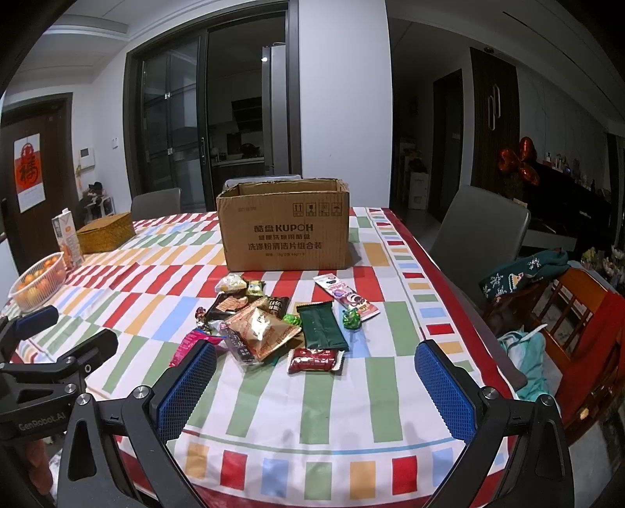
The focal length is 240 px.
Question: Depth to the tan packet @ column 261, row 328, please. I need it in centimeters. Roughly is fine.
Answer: 27 centimeters

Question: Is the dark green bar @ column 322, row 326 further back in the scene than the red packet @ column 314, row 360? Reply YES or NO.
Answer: YES

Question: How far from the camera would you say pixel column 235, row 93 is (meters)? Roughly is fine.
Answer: 2.86 meters

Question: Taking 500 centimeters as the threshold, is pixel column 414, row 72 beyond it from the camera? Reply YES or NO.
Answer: NO

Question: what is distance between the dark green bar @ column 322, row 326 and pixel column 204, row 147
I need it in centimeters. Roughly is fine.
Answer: 178 centimeters

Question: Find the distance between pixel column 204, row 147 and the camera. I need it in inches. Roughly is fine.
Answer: 60 inches

